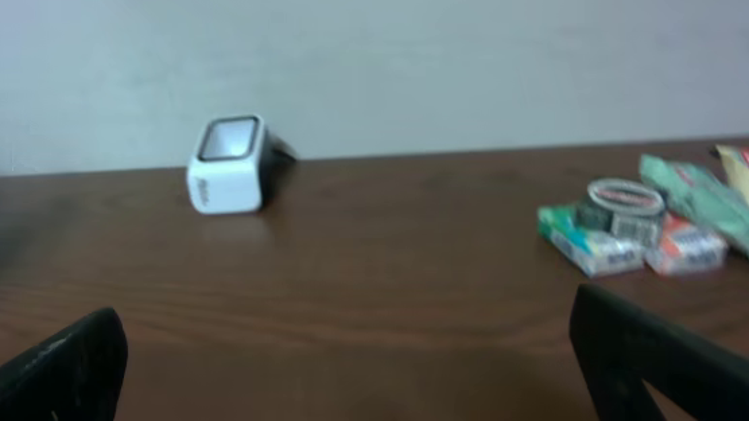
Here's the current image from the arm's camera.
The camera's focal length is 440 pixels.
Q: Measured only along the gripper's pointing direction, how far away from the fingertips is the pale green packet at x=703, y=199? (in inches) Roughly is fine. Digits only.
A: 10
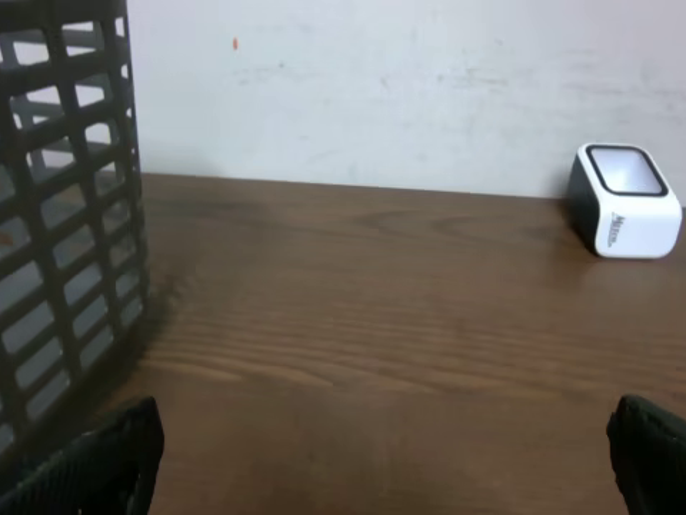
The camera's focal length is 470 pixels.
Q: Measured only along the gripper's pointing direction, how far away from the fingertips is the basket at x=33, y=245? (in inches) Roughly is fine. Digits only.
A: 4
